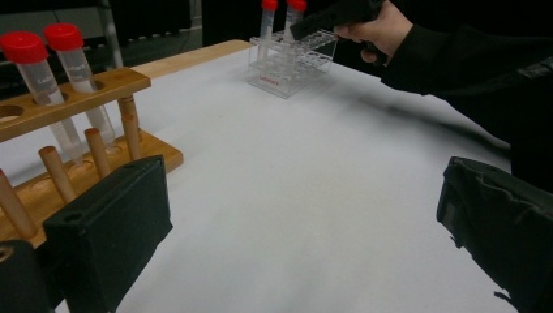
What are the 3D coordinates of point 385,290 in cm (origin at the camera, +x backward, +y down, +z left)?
(-21.7, 10.2, -8.4)

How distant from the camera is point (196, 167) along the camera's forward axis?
0.298 meters

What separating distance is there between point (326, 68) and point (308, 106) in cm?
16.0

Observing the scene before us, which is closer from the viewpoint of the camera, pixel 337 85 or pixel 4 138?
pixel 4 138

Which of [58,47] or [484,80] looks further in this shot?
[484,80]

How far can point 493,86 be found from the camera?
0.334 metres

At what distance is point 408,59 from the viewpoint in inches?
14.72

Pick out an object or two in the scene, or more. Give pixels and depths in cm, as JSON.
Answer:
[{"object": "wooden test tube rack", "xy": [78, 98], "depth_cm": 21.5}]

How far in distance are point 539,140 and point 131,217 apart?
455 mm

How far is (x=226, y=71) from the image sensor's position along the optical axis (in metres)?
0.499

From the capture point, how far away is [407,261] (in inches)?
9.41

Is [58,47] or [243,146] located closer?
[58,47]

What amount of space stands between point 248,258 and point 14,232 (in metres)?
0.166

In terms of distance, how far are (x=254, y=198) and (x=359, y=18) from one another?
288 mm

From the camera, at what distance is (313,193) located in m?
0.290

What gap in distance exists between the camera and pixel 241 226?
0.247 meters

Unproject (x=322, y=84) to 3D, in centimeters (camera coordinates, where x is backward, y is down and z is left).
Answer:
(-50.7, -13.1, -8.2)

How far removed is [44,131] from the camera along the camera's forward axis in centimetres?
31.1
